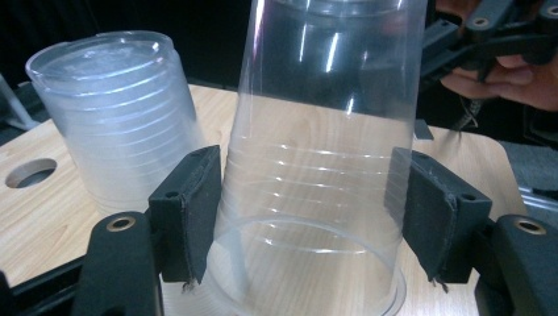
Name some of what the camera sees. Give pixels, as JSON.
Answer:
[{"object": "single clear plastic cup", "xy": [316, 163]}]

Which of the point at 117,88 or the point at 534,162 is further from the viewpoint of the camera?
the point at 534,162

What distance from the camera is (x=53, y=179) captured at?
0.31m

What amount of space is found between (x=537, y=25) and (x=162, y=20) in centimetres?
164.4

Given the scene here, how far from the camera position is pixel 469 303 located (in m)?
0.21

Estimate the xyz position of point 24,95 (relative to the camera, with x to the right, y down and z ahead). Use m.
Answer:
(-1.538, -0.377, 1.716)

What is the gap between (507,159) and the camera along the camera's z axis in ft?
1.09

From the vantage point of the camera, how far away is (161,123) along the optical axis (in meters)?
0.11

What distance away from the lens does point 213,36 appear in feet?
4.74

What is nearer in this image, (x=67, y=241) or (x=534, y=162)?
(x=67, y=241)

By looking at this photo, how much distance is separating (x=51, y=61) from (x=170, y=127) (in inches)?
1.79

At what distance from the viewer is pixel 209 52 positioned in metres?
1.51

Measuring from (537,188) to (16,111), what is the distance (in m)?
2.28

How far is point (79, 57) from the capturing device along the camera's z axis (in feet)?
0.34

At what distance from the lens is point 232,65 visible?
1.54 metres

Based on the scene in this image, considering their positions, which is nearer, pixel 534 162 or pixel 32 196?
pixel 32 196

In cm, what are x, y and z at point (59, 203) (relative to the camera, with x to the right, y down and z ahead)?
(-22.2, 4.7, 28.7)
